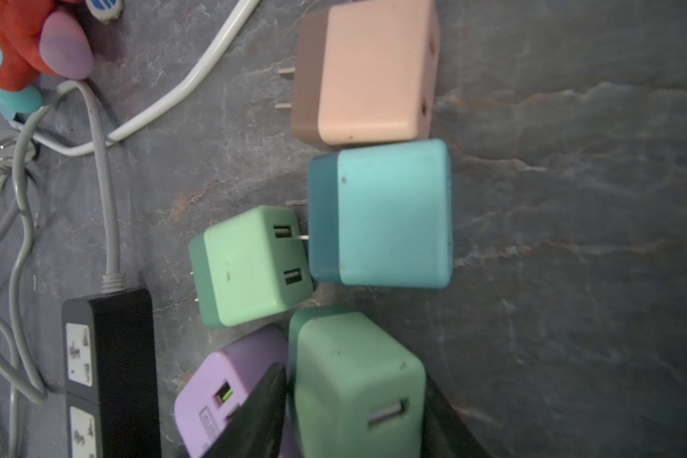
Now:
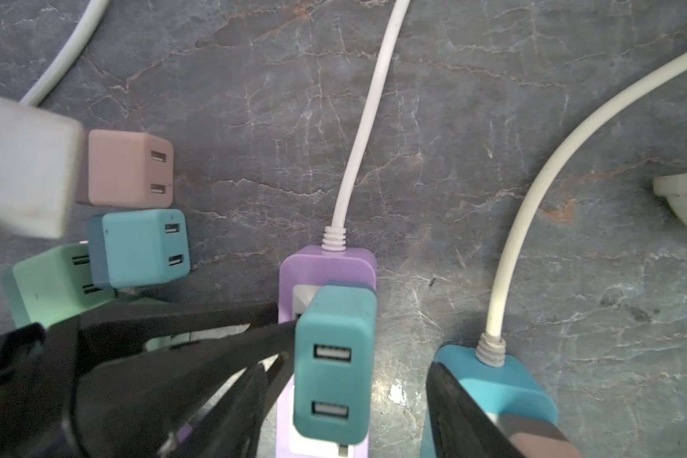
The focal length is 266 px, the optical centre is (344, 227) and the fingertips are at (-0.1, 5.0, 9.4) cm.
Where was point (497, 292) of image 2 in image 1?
out of view
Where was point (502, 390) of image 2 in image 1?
out of view
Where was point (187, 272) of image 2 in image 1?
[452, 270]
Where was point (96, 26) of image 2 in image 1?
out of view
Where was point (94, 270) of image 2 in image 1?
[314, 249]
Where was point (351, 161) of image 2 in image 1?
out of view
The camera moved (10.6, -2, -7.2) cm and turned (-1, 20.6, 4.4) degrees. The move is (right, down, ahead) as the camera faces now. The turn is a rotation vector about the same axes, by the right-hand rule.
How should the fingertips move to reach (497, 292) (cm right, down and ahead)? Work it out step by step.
In image 1: out of view, so can't triangulate
Depth by eye ≈ 14.1 cm
Right of the camera ≈ 8.1 cm
Down from the camera ≈ 3.2 cm
From the fingertips = (right, down, depth) - fingertips = (8.1, 3.2, 14.1) - (-0.1, 5.0, 9.4) = (8.2, -1.8, 4.7) cm
Between the fingers? no
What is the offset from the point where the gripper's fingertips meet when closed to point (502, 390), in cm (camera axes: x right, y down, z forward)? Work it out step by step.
In image 1: out of view, so can't triangulate
Depth by eye ≈ 12.4 cm
Right of the camera ≈ 7.4 cm
Down from the camera ≈ 7.1 cm
From the fingertips = (right, down, depth) - fingertips = (7.4, 7.1, 12.4) - (-0.1, 5.0, 9.4) = (7.5, 2.1, 3.0) cm
Between the fingers? no
